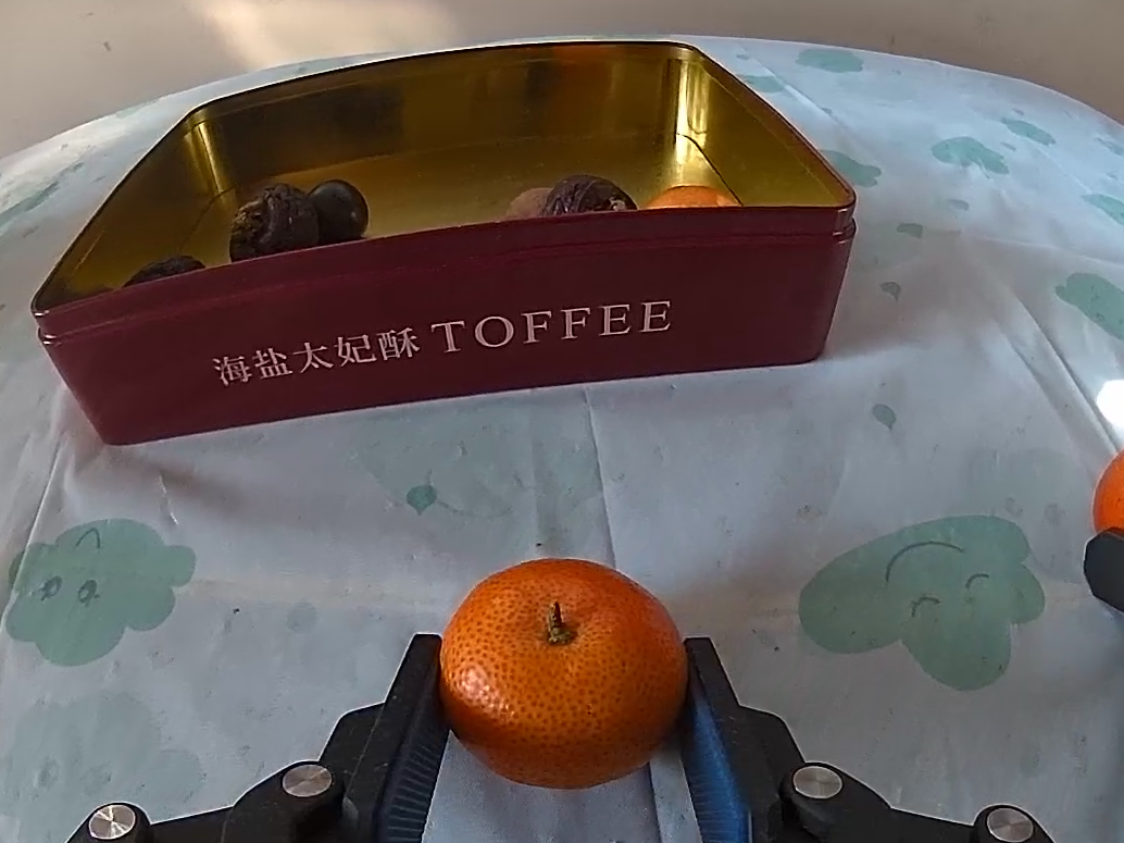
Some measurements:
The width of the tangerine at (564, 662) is 0.039m.
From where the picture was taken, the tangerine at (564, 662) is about 0.097m away.
